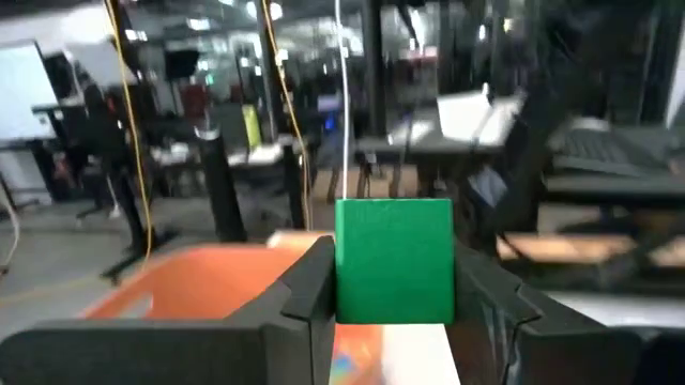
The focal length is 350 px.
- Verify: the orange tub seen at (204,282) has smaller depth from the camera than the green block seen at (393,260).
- No
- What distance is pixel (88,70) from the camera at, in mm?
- About 3326 millimetres
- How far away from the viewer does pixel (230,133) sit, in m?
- About 2.262 metres
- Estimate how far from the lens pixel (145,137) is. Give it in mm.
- About 2107 millimetres
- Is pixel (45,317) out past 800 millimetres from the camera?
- Yes
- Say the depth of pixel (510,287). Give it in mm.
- About 72 millimetres
